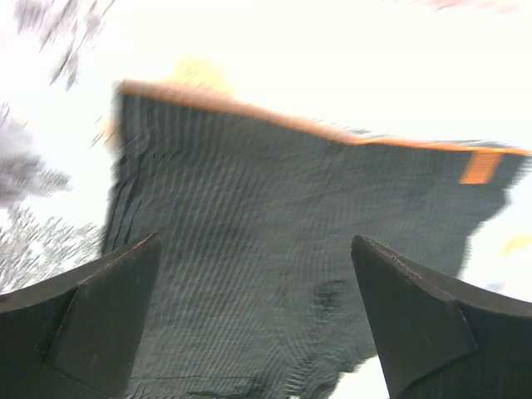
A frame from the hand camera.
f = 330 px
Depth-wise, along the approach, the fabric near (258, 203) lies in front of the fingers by 5.4 cm.
